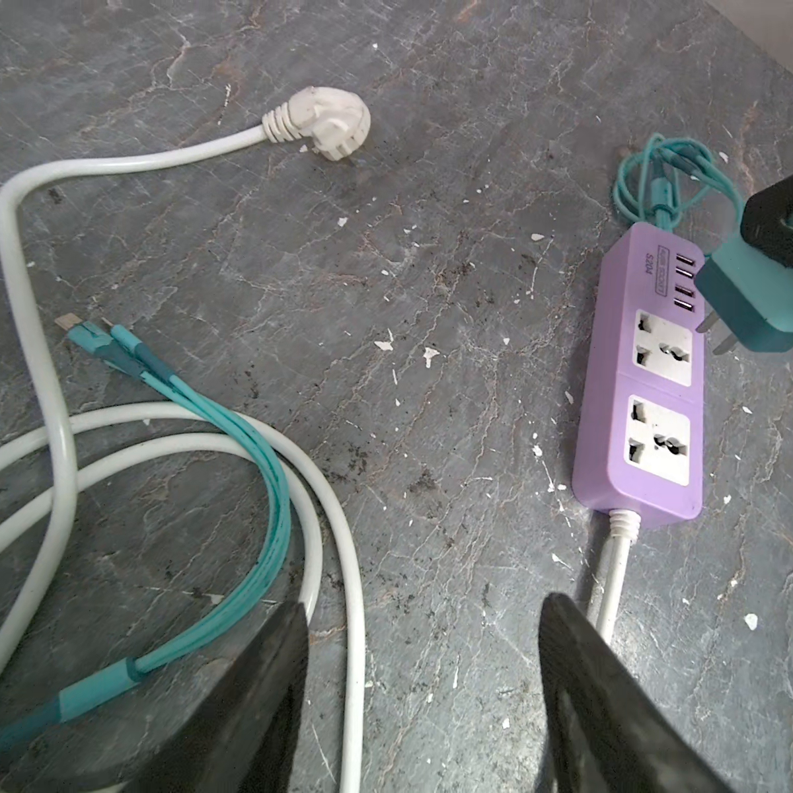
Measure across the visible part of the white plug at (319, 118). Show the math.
Real size ≈ 4.8 cm
Edge pixels: (279, 106), (367, 134)
Size in pixels = √((367 - 279)² + (134 - 106)²) = 92 px
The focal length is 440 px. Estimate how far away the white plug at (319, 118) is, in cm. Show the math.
Distance from the camera = focal length · real size / size in pixels = 440 · 4.8 / 92 = 23.0 cm
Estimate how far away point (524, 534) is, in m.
0.212
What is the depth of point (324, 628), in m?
0.180
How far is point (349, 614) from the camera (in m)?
0.179
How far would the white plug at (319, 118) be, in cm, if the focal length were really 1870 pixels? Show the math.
Distance from the camera = focal length · real size / size in pixels = 1870 · 4.8 / 92 = 97.6 cm
